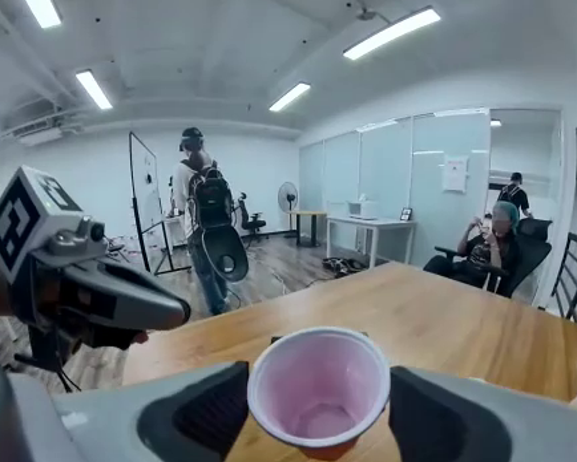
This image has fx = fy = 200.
Q: Depth of pixel column 432, row 94 from the viewer in feet?
A: Around 7.6 feet.
Q: Is pixel column 335, row 104 nearer to the point the photo was taken from than pixel column 255, row 190?
A: Yes.
Q: Is pixel column 176, row 230 more than 30 feet from where the picture was taken?
A: No.
Q: Which one is more distant from the lens: pixel column 291, row 209 or pixel column 483, row 367?
A: Pixel column 291, row 209.
Q: Estimate depth: pixel column 327, row 270. In feet, please.
A: Around 9.8 feet.
Q: Determine the distance from pixel column 255, row 190 to pixel column 432, row 94. In feet, please.
A: Around 14.3 feet.
